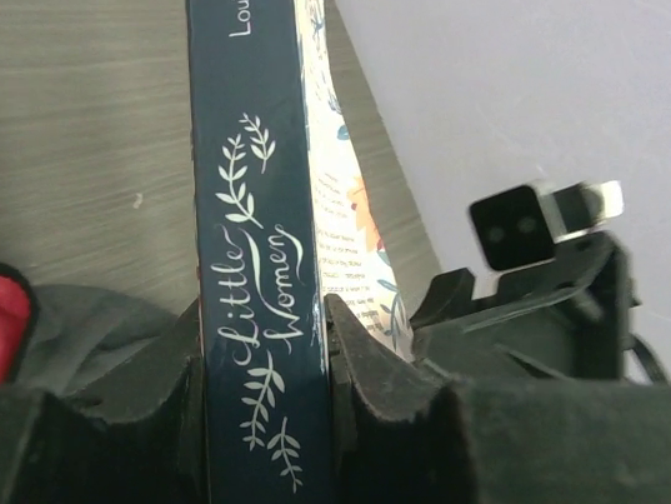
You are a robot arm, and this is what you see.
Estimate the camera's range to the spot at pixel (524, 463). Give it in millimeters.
36 millimeters
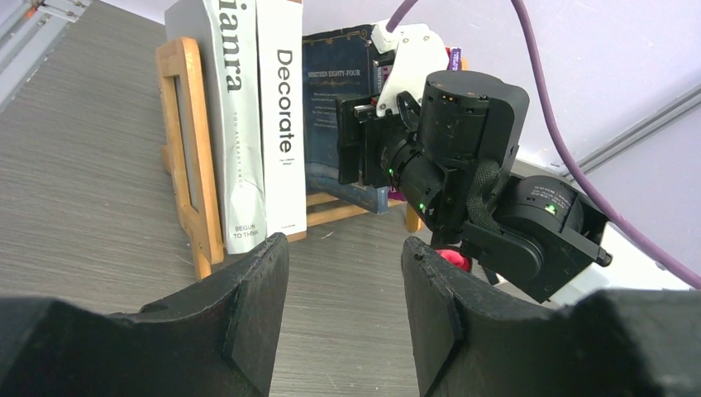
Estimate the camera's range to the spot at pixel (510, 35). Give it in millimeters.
640 millimeters
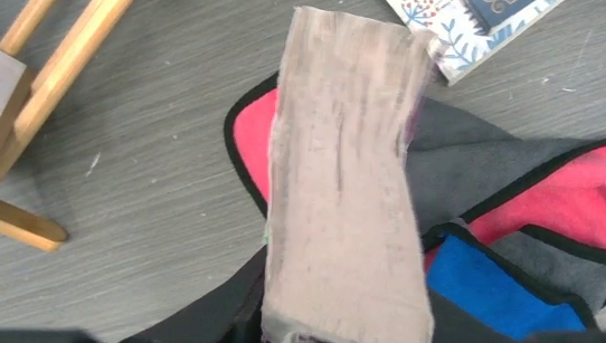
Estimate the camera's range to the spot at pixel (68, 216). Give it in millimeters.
446 millimeters
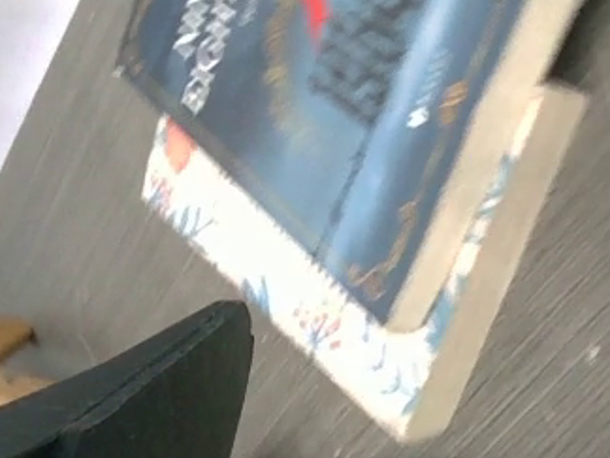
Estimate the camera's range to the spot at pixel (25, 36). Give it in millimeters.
555 millimeters
